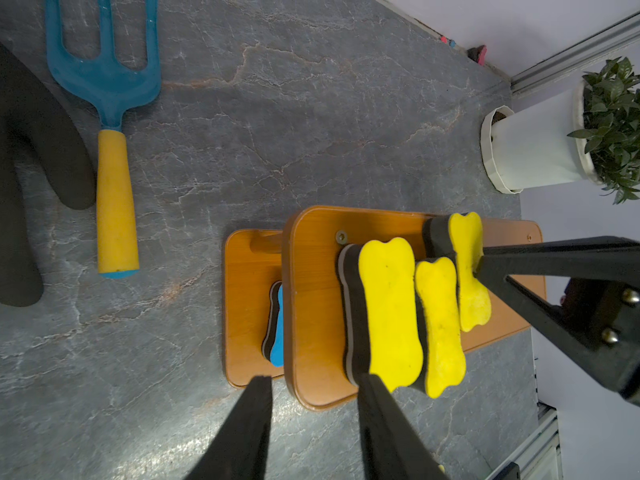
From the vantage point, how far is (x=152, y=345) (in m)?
0.213

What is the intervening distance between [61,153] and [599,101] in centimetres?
61.4

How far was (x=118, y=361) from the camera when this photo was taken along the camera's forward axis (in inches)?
7.91

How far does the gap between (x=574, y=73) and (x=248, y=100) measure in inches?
27.78

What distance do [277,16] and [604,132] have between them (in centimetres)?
44.0

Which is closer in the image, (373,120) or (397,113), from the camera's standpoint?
(373,120)

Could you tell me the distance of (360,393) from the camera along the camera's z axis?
8.7cm

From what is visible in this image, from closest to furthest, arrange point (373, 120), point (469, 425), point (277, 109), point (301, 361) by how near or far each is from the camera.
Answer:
point (301, 361)
point (277, 109)
point (373, 120)
point (469, 425)

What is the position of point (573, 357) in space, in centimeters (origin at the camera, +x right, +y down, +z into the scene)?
(12.6, 5.5, 13.9)

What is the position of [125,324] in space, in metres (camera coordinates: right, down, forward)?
(-0.151, 0.061, 0.204)

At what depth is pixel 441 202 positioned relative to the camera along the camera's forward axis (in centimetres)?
43.9

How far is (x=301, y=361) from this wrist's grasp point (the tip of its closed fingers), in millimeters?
33

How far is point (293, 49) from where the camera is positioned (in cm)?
30.2

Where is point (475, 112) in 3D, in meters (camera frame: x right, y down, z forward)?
(0.293, -0.226, 0.517)

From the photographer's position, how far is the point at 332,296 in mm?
139

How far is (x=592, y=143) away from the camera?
382 mm

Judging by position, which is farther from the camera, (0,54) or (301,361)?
(0,54)

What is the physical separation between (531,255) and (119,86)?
0.979 ft

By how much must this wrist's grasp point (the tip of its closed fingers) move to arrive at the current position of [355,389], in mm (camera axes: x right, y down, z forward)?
(22, 24, 48)

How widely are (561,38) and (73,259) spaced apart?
0.842m

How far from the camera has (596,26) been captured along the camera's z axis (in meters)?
0.523

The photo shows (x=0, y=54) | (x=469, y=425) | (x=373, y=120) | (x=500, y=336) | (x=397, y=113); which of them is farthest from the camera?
(x=469, y=425)

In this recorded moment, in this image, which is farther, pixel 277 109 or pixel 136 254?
pixel 277 109

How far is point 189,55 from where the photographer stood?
24.0 cm

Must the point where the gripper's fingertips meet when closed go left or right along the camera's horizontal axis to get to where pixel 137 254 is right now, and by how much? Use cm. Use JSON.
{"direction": "left", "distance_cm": 13.4}

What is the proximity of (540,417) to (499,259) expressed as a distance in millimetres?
695

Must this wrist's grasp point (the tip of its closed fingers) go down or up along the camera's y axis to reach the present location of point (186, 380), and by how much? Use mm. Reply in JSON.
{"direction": "down", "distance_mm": 62}
